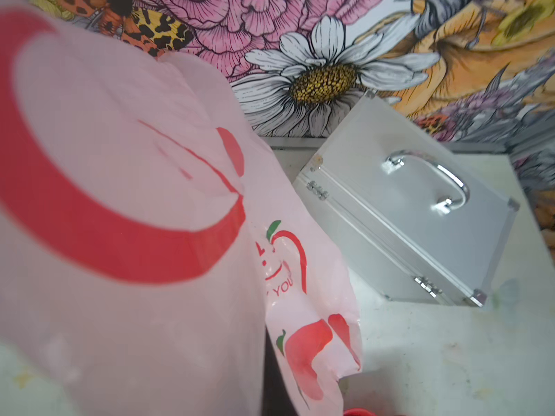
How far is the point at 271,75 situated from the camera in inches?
13.96

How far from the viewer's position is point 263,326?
4.06 inches

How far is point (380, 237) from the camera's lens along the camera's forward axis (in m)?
0.32

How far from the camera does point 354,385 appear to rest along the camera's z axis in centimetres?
39.1

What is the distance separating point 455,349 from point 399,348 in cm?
10.6

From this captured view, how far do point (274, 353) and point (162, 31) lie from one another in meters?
0.35

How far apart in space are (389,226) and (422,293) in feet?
0.39

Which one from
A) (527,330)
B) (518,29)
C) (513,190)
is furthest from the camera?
(513,190)

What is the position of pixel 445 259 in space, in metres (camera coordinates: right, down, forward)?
(0.197, 0.056, 0.305)

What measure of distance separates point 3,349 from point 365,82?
65.3 centimetres

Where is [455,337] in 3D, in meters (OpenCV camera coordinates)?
(0.309, 0.211, 0.457)

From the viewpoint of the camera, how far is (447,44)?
13.85 inches

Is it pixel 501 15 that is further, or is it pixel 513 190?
pixel 513 190

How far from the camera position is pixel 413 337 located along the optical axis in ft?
1.43

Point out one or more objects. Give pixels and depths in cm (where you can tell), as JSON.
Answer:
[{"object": "pink plastic bag", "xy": [100, 223]}, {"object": "silver case", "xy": [396, 223], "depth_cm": 30.5}]

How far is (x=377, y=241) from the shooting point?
1.085 ft

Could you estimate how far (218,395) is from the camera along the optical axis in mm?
99
